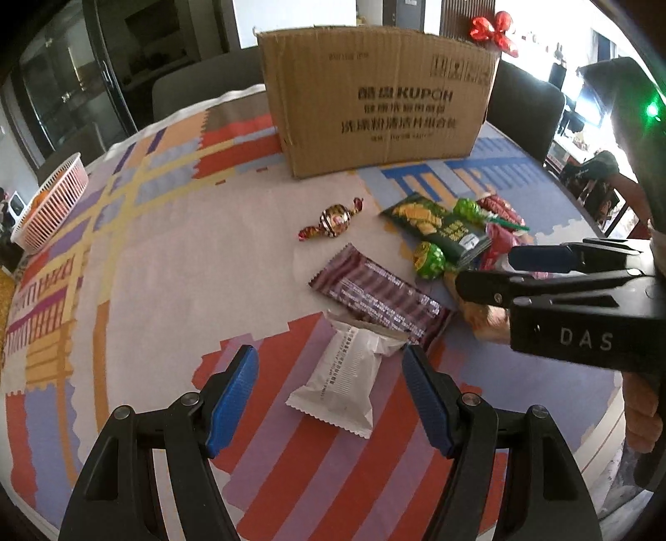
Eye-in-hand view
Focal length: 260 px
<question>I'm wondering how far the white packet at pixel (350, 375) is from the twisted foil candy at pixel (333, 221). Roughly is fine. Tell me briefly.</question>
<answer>Somewhere around 5 in.</answer>
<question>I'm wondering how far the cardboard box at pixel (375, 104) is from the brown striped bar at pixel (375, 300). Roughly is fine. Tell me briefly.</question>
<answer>Somewhere around 7 in.</answer>
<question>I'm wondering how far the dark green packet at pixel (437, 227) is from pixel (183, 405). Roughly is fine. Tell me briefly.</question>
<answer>Somewhere around 8 in.</answer>
